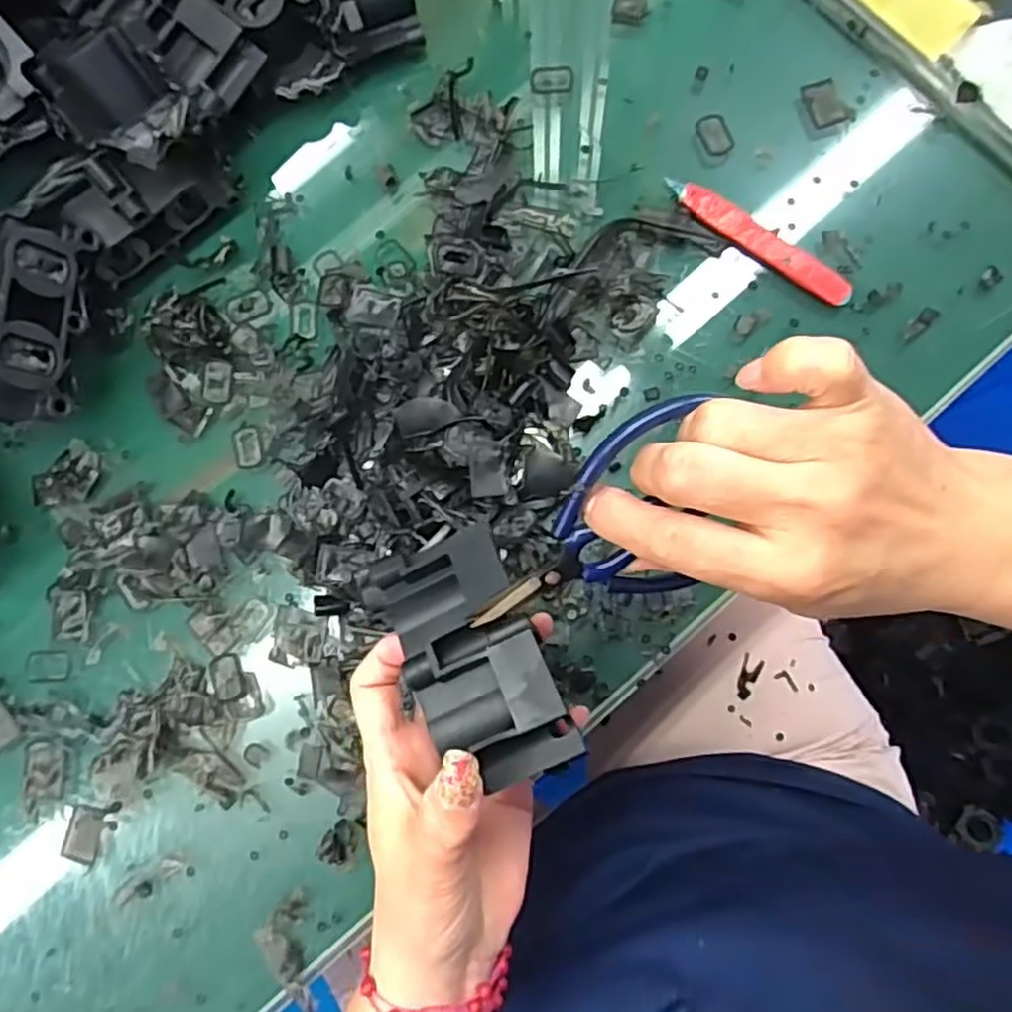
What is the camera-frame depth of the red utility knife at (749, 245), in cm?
40.0
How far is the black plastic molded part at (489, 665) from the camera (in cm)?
27.0
